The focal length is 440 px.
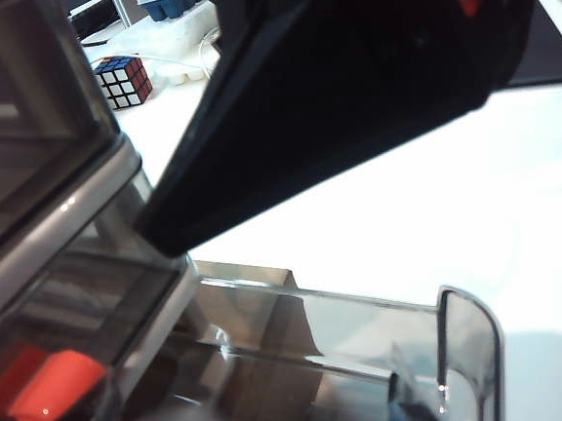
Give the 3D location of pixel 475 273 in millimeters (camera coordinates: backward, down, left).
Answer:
(-302, 43, -134)

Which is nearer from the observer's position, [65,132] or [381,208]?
[65,132]

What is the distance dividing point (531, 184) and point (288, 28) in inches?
13.03

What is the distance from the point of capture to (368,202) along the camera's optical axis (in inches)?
15.22

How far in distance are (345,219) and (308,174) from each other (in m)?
0.276

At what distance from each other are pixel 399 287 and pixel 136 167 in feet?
0.741

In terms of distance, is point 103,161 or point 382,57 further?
point 103,161

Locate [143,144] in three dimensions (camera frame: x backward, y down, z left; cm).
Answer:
(-56.4, -8.3, 17.2)

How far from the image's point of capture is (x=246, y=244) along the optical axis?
38.0 cm

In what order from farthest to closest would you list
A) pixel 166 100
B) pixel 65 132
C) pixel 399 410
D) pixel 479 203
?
pixel 166 100 > pixel 479 203 > pixel 65 132 > pixel 399 410

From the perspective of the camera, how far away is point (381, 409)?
24.1cm

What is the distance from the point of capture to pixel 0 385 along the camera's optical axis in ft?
0.340

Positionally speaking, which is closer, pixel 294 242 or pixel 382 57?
pixel 382 57

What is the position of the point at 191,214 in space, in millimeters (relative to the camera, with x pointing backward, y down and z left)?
(-105, 1, 21)

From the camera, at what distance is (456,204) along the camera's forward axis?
1.179 feet

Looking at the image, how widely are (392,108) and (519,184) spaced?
309mm

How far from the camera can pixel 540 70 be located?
0.479 metres

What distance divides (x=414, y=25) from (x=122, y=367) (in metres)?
0.119

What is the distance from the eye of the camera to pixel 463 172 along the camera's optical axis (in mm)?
388

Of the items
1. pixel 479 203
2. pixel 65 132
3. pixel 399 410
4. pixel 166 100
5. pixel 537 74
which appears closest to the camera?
pixel 399 410

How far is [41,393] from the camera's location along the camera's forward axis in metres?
0.103

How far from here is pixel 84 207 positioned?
0.116 m
